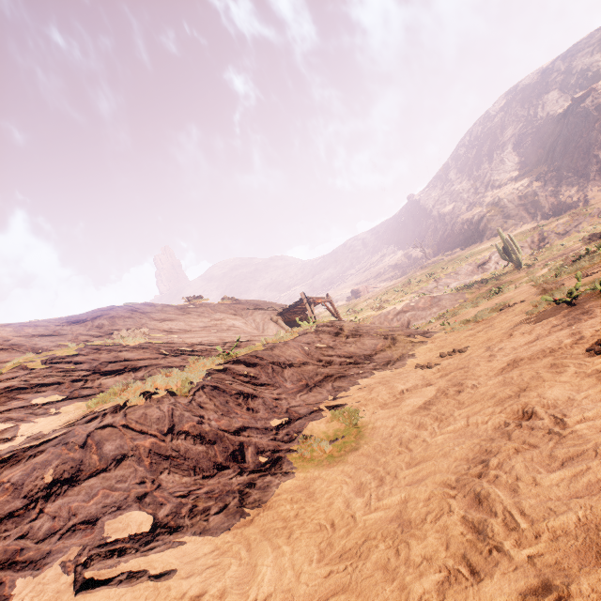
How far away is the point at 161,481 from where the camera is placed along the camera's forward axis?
389 centimetres

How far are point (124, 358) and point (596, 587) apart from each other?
9641mm

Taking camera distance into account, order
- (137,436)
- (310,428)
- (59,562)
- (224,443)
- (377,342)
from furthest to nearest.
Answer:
1. (377,342)
2. (310,428)
3. (224,443)
4. (137,436)
5. (59,562)

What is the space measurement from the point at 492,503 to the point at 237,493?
289 cm

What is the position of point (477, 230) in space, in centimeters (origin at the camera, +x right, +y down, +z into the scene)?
(3455, -1366, 5866)

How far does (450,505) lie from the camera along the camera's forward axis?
96.0 inches

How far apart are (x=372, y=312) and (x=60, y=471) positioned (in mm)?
26652

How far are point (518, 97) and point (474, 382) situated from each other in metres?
105

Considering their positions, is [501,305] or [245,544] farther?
[501,305]

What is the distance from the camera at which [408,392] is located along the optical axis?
575 cm

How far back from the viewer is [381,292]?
5331cm

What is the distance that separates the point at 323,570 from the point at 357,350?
7.24m

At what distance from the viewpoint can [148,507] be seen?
351 centimetres

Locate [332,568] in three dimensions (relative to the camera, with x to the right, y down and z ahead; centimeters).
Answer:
(26, 211, 237)

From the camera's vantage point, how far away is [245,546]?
9.68 feet

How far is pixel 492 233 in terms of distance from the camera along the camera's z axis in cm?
5397

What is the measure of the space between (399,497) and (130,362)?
7.88 m

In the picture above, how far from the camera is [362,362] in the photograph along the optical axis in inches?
339

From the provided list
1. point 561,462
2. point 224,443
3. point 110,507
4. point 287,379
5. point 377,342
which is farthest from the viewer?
point 377,342

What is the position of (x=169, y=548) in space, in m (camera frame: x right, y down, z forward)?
(-1.31, 2.48, 3.00)

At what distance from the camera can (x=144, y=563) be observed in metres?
2.83

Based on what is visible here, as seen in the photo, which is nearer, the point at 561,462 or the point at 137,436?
the point at 561,462

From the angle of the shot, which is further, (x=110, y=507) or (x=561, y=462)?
(x=110, y=507)
